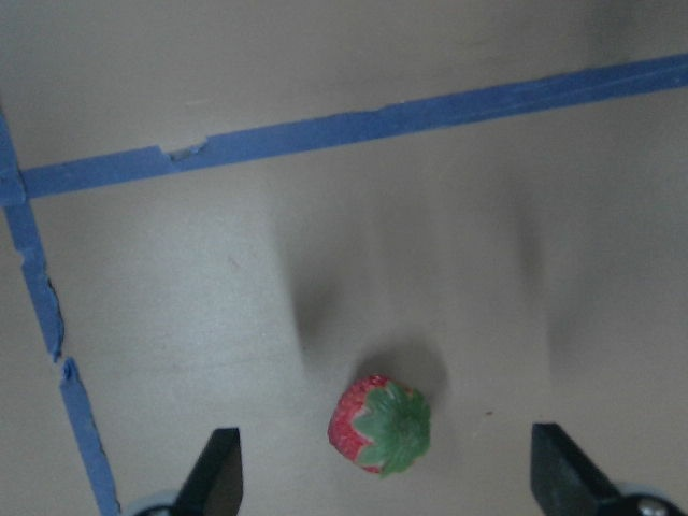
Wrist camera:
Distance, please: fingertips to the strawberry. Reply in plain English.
Measured from the fingertips, the strawberry is 6 mm away.
